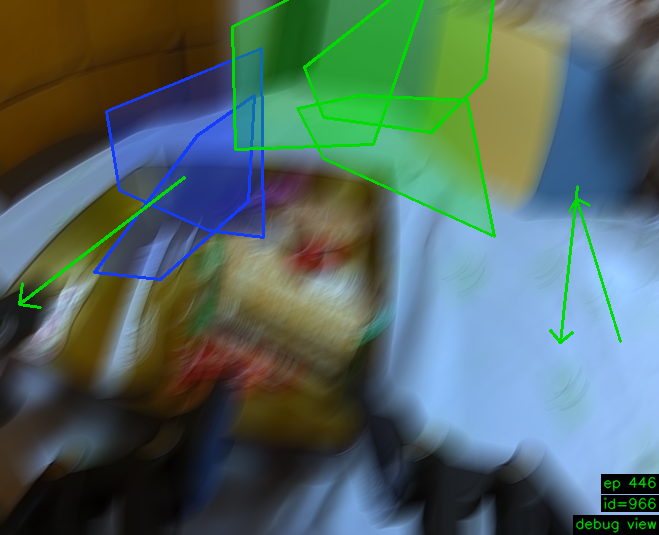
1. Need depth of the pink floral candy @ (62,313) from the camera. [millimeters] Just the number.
207
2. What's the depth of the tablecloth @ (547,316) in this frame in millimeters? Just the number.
272
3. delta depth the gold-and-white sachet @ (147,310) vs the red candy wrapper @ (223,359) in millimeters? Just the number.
38
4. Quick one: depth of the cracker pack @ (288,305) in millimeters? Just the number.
170
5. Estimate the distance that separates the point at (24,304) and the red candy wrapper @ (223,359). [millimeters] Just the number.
115
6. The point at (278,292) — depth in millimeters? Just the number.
169
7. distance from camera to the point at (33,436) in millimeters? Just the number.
138
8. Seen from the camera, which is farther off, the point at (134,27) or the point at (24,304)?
point at (134,27)
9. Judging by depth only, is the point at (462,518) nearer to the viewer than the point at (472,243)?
Yep
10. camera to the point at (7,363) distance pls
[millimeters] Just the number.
170
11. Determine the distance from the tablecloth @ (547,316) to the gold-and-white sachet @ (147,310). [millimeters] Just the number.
347
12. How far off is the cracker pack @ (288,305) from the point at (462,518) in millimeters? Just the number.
134
